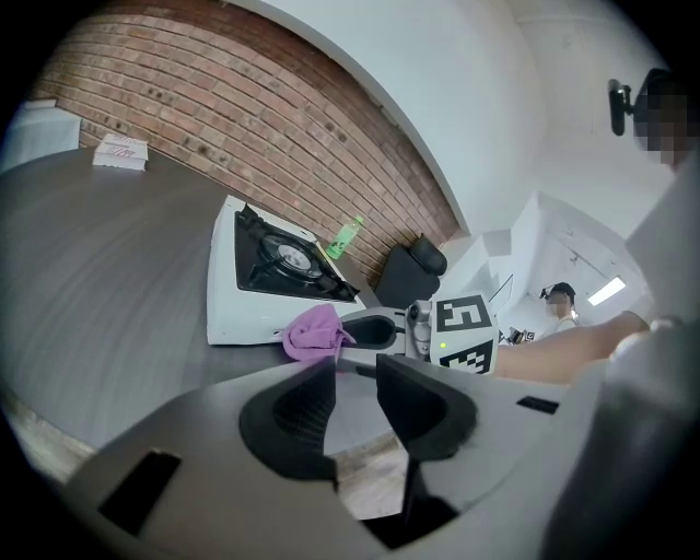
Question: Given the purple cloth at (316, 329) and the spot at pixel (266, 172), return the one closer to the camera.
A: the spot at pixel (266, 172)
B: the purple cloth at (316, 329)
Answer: B

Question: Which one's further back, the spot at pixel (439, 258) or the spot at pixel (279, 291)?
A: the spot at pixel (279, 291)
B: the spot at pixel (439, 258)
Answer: B

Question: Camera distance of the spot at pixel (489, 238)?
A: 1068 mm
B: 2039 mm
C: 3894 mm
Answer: A

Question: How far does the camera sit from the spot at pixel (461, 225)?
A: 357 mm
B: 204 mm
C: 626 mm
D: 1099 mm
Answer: D

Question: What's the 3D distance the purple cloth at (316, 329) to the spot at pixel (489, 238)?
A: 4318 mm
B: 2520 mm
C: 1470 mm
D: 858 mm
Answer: C

